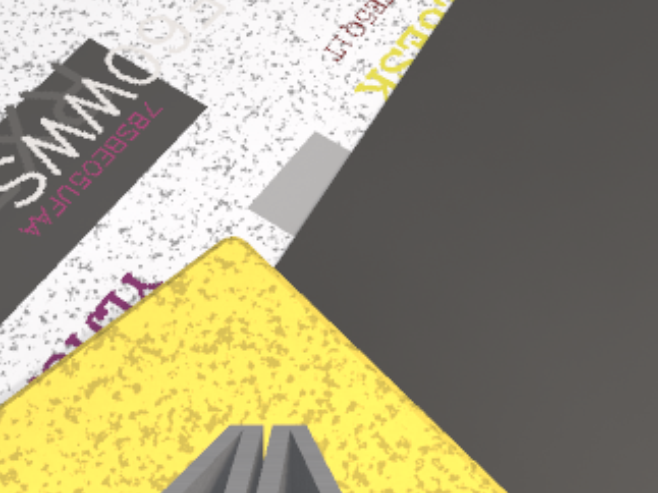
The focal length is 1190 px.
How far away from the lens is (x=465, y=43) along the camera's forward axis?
0.287 metres

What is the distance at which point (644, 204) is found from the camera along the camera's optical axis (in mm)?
263

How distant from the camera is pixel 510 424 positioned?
0.774 feet

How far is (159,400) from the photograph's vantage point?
0.204 metres

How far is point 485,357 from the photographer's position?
24.4 cm

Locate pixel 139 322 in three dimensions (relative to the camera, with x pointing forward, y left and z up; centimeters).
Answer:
(21.2, 3.4, -1.4)

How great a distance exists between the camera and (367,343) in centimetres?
24.5

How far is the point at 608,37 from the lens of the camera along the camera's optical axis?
0.948ft

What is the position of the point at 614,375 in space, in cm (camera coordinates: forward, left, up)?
(24.2, -5.8, -2.7)

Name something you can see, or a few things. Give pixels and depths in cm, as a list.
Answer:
- sponge [396,471]: 19.7 cm

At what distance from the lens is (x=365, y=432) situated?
0.201m
